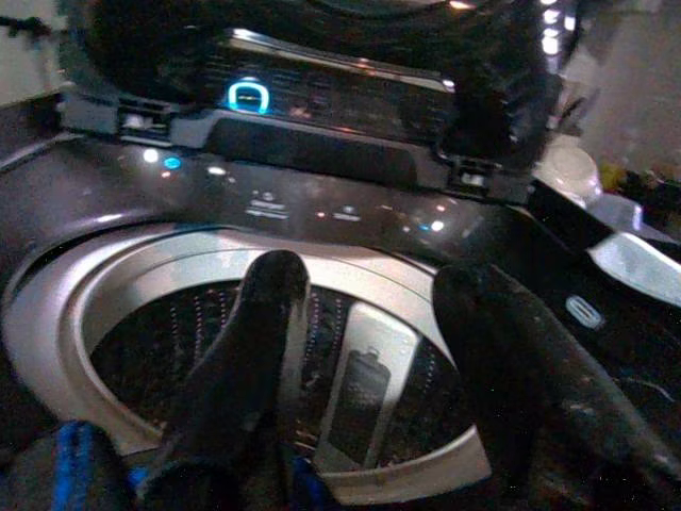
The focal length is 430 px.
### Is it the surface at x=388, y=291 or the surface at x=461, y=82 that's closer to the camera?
the surface at x=461, y=82

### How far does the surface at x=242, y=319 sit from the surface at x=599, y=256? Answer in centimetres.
roughly 36.2 centimetres

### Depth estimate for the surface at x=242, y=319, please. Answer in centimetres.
roughly 7.0 centimetres

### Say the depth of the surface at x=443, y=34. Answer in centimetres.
roughly 37.0 centimetres

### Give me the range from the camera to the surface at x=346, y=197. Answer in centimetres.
roughly 45.9 centimetres

